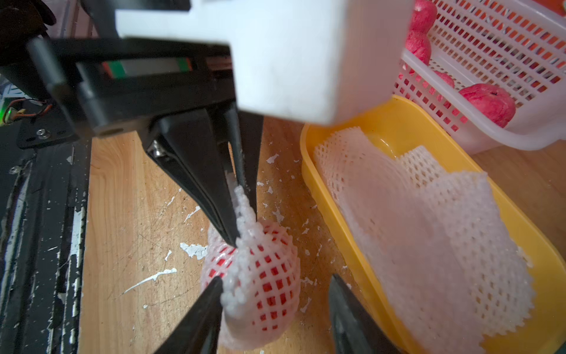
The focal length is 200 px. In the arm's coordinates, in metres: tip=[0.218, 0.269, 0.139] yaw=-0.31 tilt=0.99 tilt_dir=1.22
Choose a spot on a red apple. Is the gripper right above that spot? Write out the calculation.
Red apple: pixel (274, 272)
Where the gripper would land: (277, 286)
Gap right in the image ≈ -0.001 m
Gap up in the image ≈ 0.006 m
Image right, in the arm's axes = (cos(yaw), sin(yaw)) = (cos(-0.31), sin(-0.31)) = (0.952, -0.305)
Image up, in the arm's axes = (-sin(yaw), cos(yaw)) = (0.305, 0.952)
Move = gap right × image right + gap up × image up = -0.001 × (0.952, -0.305) + 0.006 × (0.305, 0.952) = (0.001, 0.006) m
Goal = tip + move = (0.218, 0.269) + (0.001, 0.006) = (0.219, 0.275) m
Distance to move = √(0.001² + 0.006²) = 0.006 m
Lined up (within 0.02 m)? 0.006 < 0.02, so yes
